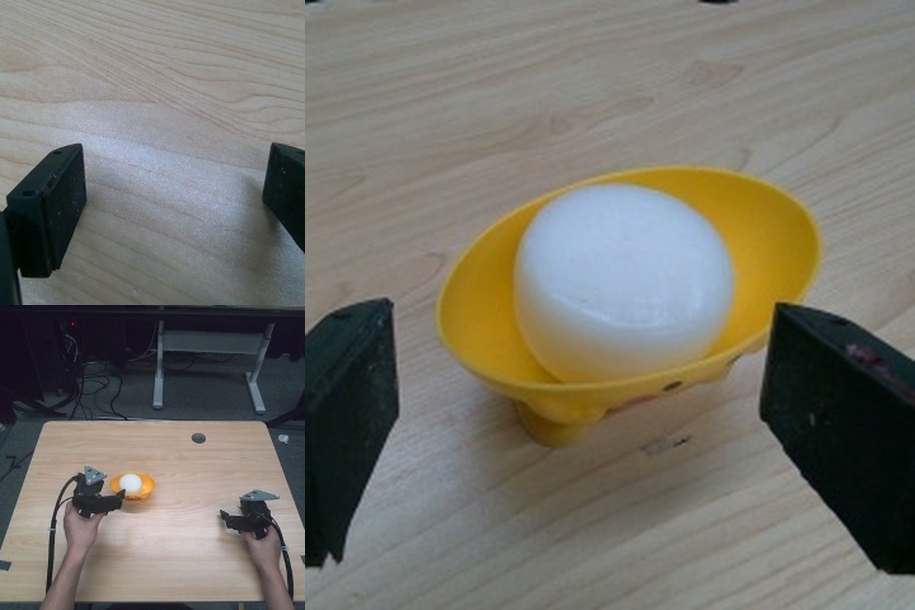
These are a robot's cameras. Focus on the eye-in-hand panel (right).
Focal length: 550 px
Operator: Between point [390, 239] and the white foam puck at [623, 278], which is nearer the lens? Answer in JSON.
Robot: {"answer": "white foam puck at [623, 278]"}
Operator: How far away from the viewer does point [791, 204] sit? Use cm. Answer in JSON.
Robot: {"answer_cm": 19.9}
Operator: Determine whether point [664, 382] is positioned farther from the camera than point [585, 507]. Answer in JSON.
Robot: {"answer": false}
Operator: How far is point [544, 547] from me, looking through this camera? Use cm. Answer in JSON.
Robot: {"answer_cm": 17.3}
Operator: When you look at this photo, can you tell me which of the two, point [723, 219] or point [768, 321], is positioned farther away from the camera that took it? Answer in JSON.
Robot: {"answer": "point [723, 219]"}
